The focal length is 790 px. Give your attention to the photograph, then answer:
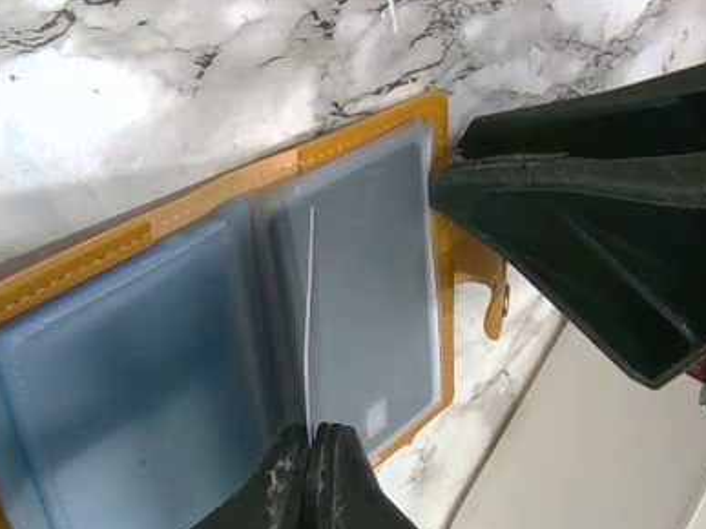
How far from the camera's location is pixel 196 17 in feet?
0.51

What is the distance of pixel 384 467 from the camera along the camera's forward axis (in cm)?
25.5

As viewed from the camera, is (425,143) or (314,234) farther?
(425,143)

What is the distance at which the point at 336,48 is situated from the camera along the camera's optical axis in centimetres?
18.7

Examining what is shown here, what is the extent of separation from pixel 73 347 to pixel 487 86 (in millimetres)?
147

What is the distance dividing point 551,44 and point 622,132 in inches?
2.67

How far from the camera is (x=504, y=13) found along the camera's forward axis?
23.5 cm

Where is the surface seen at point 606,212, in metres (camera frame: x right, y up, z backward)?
(0.061, 0.012, -0.192)

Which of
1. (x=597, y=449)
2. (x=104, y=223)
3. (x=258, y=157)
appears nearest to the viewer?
(x=104, y=223)

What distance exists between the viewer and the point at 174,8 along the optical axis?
15.2 cm

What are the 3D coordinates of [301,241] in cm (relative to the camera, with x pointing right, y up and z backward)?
(-1.2, 0.5, -18.6)

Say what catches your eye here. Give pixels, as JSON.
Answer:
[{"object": "clear sleeve", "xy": [362, 296]}]

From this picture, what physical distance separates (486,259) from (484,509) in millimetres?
108

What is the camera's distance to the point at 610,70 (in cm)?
29.5

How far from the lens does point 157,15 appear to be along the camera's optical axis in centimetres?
15.0

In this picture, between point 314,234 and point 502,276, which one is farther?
point 502,276

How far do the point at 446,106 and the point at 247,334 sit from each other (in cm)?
8.7

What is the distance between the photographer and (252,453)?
0.19 m
